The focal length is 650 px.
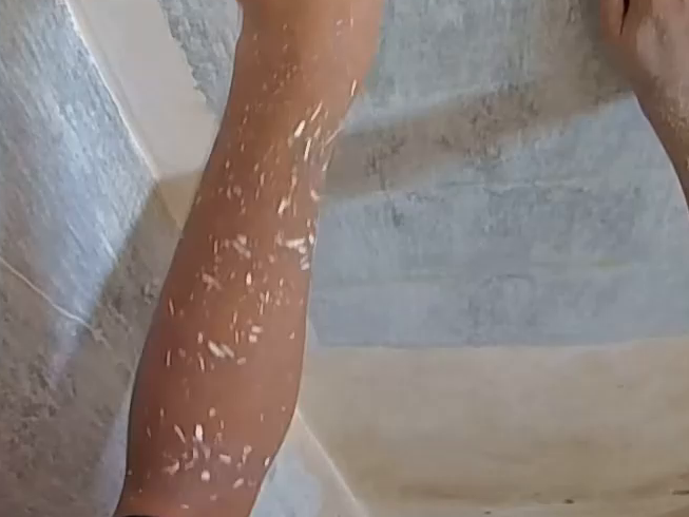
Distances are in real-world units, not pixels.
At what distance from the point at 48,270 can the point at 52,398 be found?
104 mm

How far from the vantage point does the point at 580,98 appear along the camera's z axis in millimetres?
469

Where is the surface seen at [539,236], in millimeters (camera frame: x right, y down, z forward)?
(187, -17, 608)

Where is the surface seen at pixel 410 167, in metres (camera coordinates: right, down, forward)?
(0.057, -0.078, 0.557)

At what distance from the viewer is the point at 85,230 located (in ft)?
1.676

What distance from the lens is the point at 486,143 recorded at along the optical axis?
0.519 m

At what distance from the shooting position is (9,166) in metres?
0.417

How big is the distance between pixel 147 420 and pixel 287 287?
0.316 ft

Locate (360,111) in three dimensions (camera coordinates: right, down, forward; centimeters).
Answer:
(1.3, -11.8, 51.5)

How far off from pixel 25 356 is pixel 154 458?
211 millimetres

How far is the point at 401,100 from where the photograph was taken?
498mm

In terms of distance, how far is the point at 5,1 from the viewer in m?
0.387

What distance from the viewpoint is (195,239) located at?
0.894 feet

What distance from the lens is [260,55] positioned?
0.242 m

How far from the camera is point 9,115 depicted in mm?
411

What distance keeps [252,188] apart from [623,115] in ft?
1.146
